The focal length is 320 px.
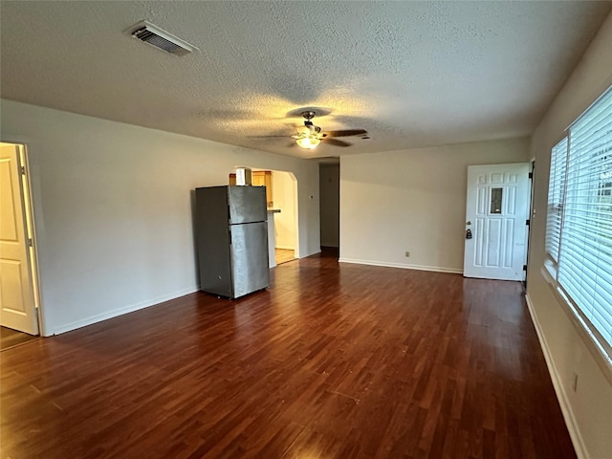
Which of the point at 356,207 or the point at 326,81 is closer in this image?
the point at 326,81

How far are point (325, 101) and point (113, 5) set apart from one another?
190cm

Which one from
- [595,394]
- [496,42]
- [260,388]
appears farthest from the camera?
[260,388]

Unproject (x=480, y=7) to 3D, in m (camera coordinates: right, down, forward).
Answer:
(0.86, -1.10, 1.59)

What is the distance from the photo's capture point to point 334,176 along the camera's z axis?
9.08m

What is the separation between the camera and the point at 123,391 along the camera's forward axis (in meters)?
2.39

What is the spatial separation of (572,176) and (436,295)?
2.61 m

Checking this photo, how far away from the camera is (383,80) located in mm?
2562

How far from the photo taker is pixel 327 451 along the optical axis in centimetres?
179

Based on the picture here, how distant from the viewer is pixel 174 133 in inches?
176

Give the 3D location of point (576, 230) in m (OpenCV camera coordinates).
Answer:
(1.82, 0.01, 2.17)

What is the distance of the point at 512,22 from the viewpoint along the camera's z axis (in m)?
1.74

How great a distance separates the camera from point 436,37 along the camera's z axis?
190cm

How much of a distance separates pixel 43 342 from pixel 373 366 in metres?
3.23

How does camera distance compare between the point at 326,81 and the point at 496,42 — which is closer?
the point at 496,42

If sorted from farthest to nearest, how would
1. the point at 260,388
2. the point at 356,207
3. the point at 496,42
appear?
the point at 356,207
the point at 260,388
the point at 496,42

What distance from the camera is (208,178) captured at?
5125mm

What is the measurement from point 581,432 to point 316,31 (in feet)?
8.68

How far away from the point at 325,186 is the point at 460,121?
17.8 ft

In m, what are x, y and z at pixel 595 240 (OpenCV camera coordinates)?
(1.59, 0.06, 1.76)

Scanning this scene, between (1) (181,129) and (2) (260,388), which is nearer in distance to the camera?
(2) (260,388)

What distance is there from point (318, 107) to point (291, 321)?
235cm

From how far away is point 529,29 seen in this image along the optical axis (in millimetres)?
1806
